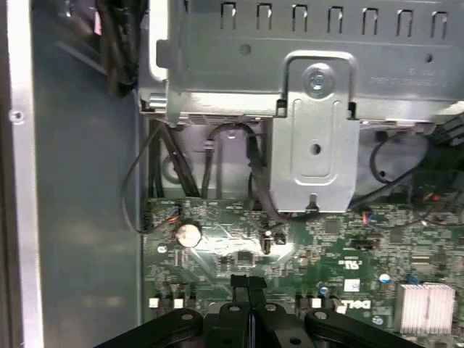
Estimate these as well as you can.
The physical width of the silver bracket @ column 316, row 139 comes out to 49 mm.
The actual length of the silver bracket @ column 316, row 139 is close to 82 mm.
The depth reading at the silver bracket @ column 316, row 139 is 160 mm.
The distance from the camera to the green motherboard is 255 mm.
